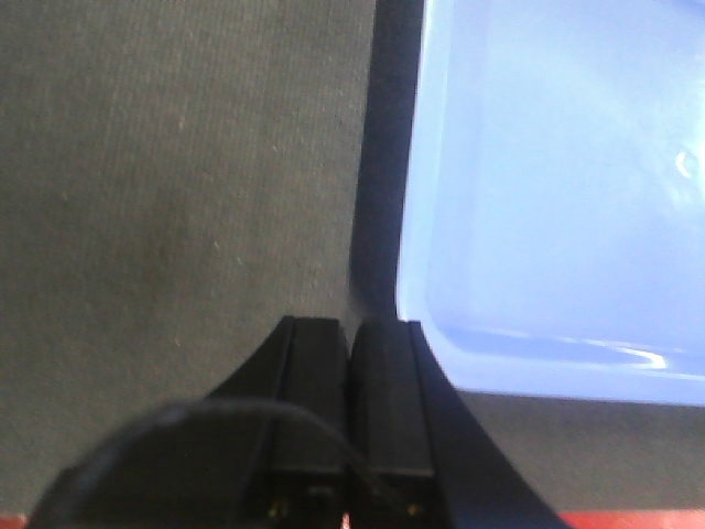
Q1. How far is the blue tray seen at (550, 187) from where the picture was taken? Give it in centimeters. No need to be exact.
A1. 28 cm

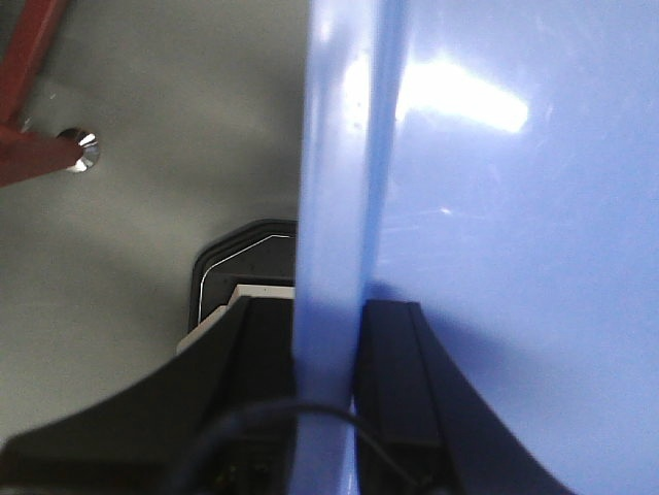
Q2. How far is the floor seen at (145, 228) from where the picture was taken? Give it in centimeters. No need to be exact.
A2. 95 cm

